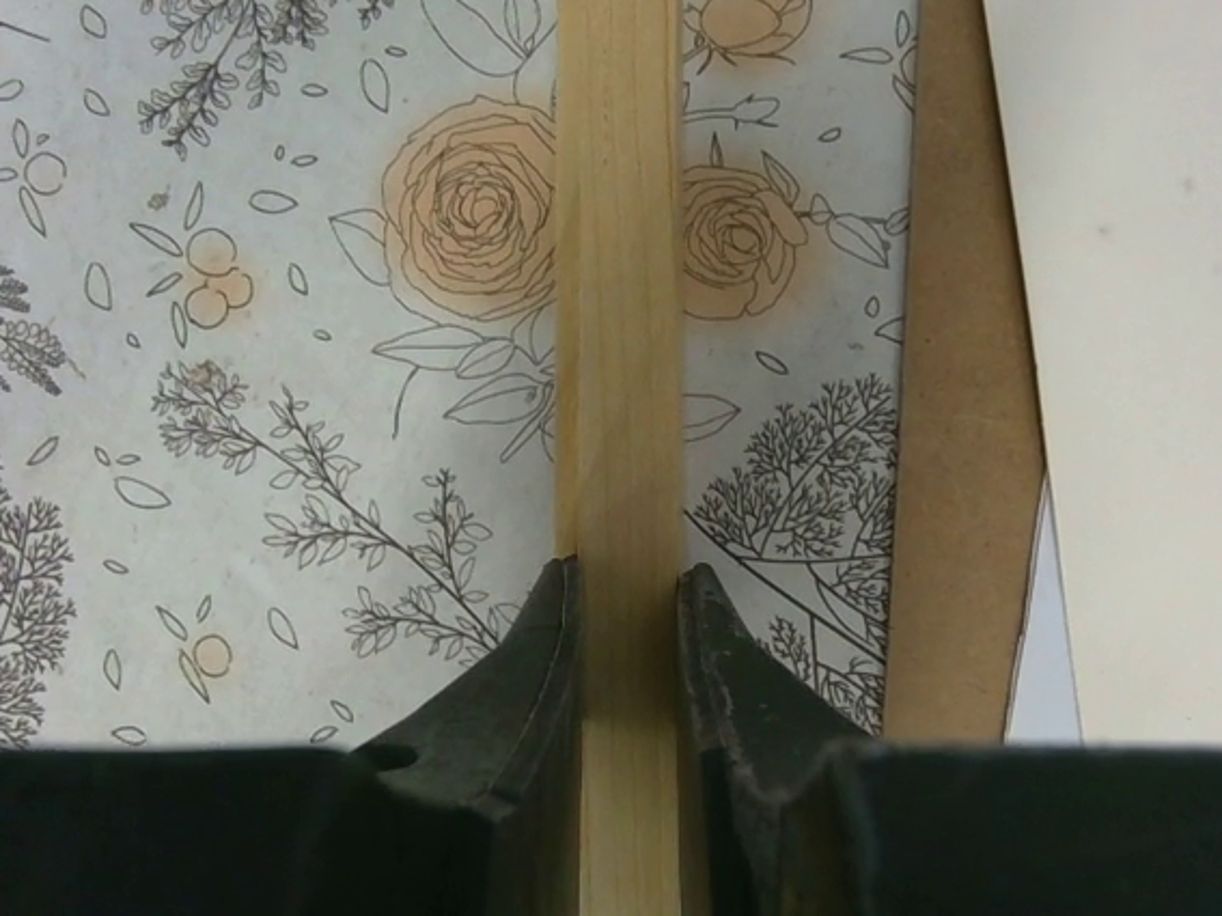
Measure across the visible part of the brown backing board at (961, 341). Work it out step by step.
Real size ≈ 2.0 cm
Endpoints: (905, 338), (1029, 345)
Size in pixels = √((1029 − 905)² + (345 − 338)²) = 124 px
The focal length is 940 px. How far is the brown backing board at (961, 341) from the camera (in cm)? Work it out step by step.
Depth = focal length × real size ÷ size in pixels = 940 × 2.0 ÷ 124 = 15.2 cm
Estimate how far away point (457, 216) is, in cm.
16.2
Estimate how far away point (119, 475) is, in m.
0.167
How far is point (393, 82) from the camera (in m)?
0.164
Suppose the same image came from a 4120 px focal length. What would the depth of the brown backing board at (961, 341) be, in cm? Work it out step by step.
Depth = focal length × real size ÷ size in pixels = 4120 × 2.0 ÷ 124 = 66.5 cm
